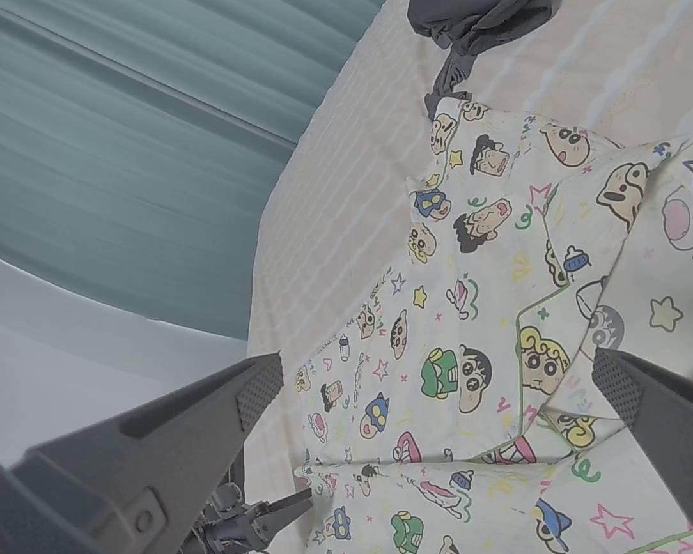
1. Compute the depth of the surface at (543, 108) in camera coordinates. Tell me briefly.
Depth: 24.3 centimetres.
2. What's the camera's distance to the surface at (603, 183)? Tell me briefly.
That's 16.3 centimetres.
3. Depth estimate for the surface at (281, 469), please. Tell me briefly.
Looks like 62.4 centimetres.
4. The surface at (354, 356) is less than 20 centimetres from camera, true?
no
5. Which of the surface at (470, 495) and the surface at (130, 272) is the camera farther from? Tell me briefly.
The surface at (130, 272).
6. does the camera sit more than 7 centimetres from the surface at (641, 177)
yes
